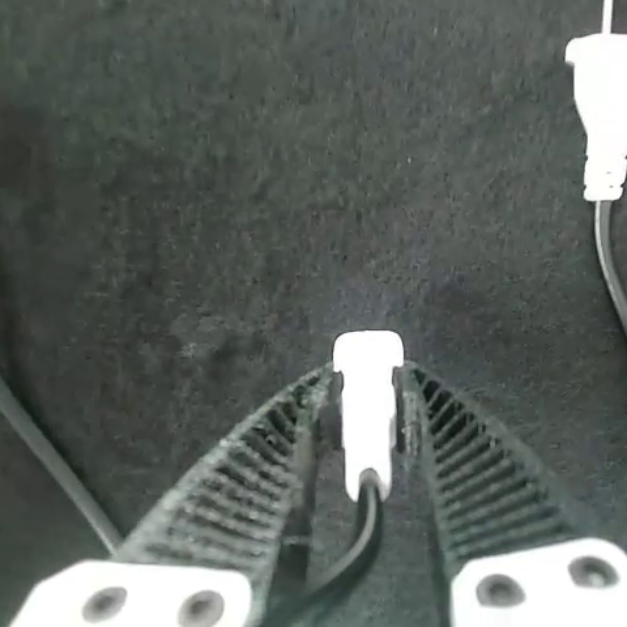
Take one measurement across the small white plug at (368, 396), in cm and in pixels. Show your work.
True size ~ 3.0 cm
Edge pixels: (368, 331), (368, 468)
Size in the image = 468 - 331 = 137 px
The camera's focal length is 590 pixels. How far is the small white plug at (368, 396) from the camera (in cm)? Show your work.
Depth = focal length * true size / size in the image = 590 * 3.0 / 137 = 12.9 cm
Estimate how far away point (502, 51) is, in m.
0.151
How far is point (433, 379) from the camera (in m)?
0.123
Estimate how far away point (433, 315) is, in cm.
15.9
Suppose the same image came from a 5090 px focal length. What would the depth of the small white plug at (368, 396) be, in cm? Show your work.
Depth = focal length * true size / size in the image = 5090 * 3.0 / 137 = 111.5 cm
